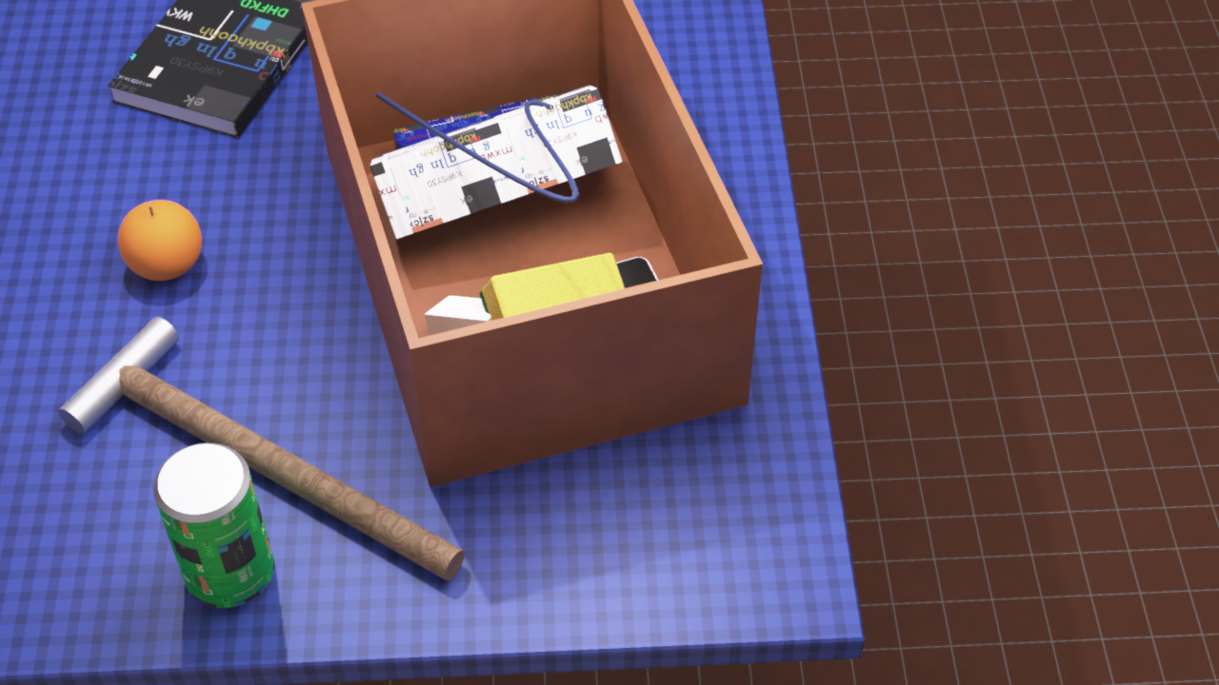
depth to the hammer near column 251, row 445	4.4 ft
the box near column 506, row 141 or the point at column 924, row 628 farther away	The point at column 924, row 628
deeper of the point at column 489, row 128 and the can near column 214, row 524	The point at column 489, row 128
